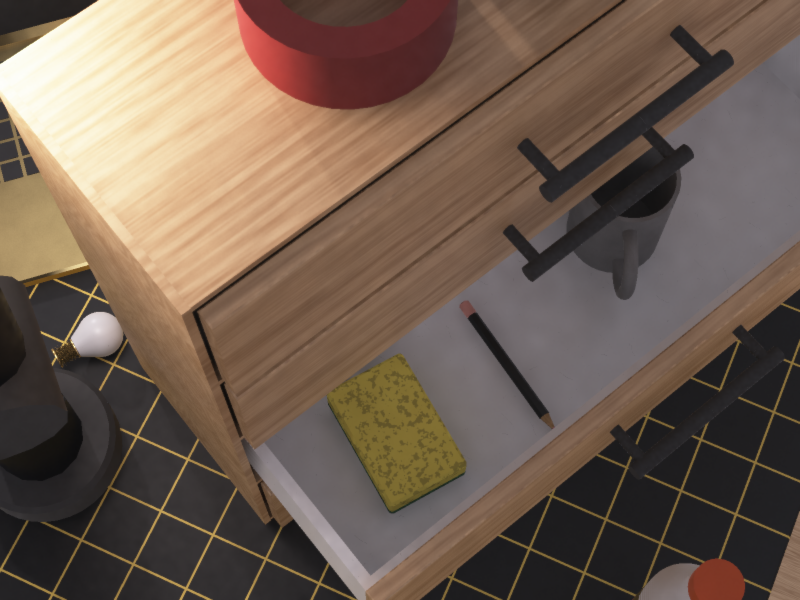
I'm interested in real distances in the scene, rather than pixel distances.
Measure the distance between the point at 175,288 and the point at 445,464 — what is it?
333mm

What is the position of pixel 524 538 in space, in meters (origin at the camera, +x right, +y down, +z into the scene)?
(0.093, 0.179, 1.072)

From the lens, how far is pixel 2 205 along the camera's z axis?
3.797ft

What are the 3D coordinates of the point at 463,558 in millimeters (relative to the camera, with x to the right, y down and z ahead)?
(41, 167, 926)

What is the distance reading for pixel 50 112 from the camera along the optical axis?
2.282ft

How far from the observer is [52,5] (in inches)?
47.31

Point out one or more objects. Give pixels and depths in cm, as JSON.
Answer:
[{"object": "sponge", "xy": [396, 433], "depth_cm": 95.3}, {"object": "bulb", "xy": [92, 338], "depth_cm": 109.4}]

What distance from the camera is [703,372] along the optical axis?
1.120 metres

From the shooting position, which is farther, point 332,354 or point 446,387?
point 446,387

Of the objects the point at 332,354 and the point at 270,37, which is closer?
the point at 270,37

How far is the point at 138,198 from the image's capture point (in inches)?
26.73

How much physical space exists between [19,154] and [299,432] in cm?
37.7

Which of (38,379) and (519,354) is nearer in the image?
(38,379)

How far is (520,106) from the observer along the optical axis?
2.326 feet

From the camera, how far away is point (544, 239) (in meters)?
1.031

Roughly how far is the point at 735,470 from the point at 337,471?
32.3 cm

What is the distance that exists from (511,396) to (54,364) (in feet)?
1.224

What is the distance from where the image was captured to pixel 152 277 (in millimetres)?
664
